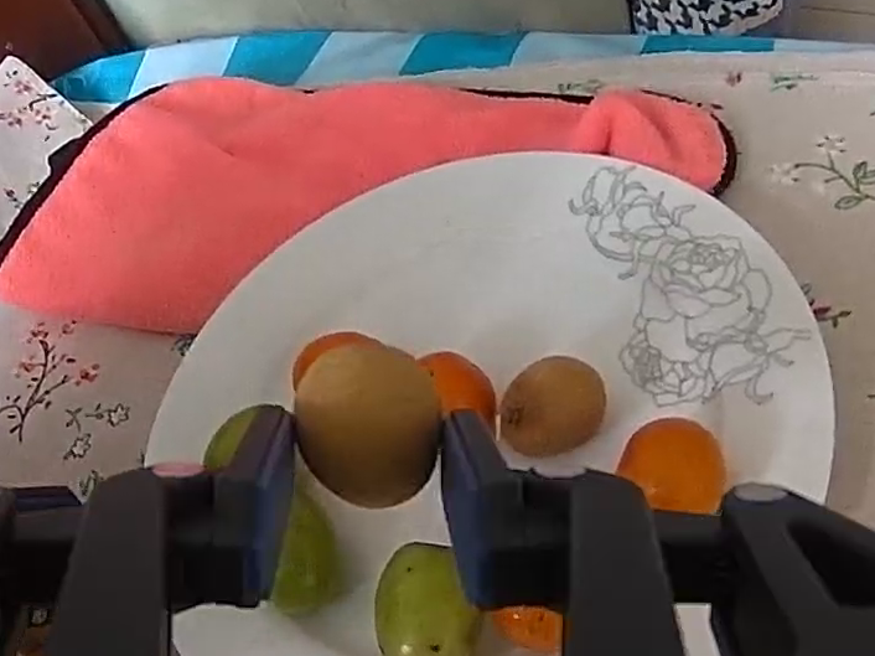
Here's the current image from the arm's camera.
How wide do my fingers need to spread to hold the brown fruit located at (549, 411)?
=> 1.1 inches.
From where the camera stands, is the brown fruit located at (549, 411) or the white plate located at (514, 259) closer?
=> The brown fruit.
